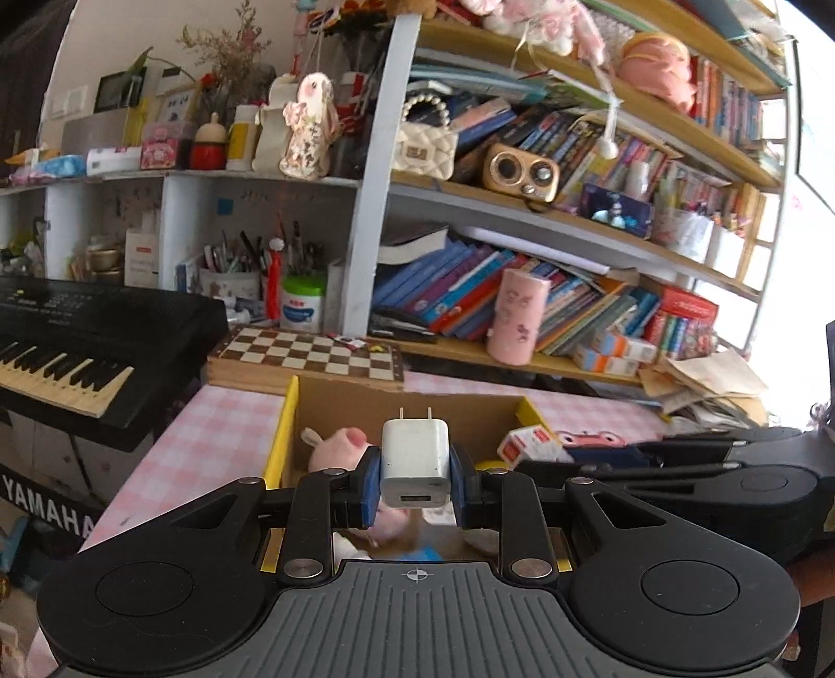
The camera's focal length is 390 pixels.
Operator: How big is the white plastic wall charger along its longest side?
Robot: Around 3.2 centimeters, longest side.
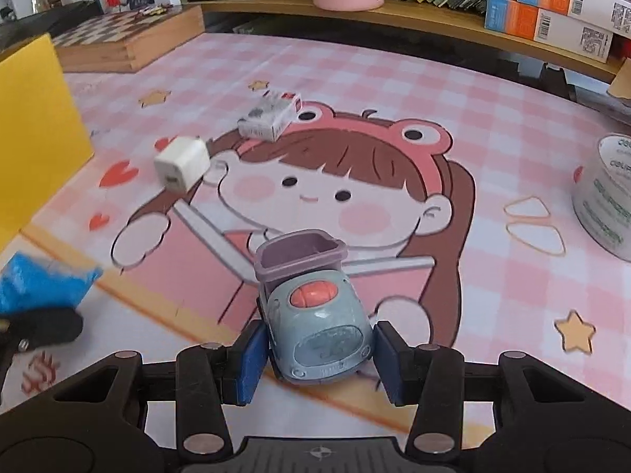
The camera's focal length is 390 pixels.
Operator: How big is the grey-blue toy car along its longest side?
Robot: Around 5.2 centimeters, longest side.
